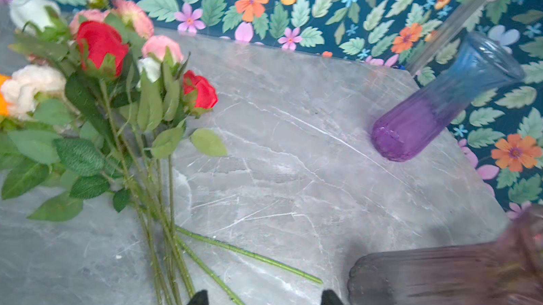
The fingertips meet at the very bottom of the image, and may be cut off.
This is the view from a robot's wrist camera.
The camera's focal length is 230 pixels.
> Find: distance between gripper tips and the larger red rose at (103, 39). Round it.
Roughly 33cm
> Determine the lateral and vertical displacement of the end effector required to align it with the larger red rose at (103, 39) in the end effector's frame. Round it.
19cm to the left, then 10cm up
